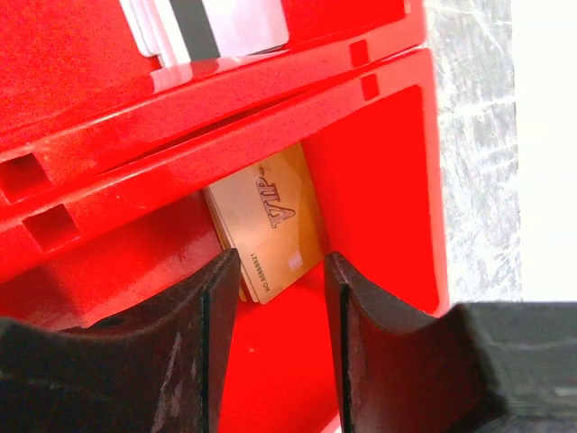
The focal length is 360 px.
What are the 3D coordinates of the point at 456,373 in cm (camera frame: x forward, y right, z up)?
(3.5, 1.6, -1.6)

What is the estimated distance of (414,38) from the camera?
4.56 inches

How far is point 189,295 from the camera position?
3.72 inches

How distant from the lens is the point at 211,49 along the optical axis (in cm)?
13.4

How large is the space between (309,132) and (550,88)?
0.35m

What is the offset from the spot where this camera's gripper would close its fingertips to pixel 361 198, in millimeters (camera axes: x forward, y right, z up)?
(13, 33, 24)

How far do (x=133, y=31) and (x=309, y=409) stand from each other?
15.9 cm

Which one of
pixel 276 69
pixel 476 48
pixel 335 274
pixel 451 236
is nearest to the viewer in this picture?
pixel 276 69

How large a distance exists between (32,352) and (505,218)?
430mm

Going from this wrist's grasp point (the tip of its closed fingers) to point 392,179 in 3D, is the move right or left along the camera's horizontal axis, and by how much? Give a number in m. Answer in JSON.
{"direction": "right", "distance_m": 0.043}

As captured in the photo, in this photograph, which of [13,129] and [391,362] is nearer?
[391,362]

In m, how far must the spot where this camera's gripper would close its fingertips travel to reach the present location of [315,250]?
0.05

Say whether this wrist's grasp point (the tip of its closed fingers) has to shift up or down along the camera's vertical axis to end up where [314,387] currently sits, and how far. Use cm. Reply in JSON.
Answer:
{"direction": "down", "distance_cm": 5.5}

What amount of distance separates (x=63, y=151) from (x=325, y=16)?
0.11 meters

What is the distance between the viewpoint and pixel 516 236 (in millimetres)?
412

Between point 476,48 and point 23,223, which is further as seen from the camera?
point 476,48

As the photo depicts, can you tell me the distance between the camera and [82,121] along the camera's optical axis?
65 mm

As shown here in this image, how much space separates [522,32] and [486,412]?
0.39 meters

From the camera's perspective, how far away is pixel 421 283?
0.16 meters

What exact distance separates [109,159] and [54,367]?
0.04 metres

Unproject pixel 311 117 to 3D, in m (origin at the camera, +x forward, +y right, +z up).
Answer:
(0.094, 0.004, 0.026)

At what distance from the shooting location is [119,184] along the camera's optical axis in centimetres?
6.9

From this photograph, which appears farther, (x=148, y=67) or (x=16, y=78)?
(x=148, y=67)

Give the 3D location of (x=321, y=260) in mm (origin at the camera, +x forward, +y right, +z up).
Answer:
(204, 15, -27)

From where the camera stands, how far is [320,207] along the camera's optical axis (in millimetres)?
192

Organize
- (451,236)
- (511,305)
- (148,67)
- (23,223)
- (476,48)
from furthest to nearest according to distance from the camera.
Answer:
(451,236) > (476,48) > (148,67) > (23,223) > (511,305)

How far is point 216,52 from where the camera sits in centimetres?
13.6
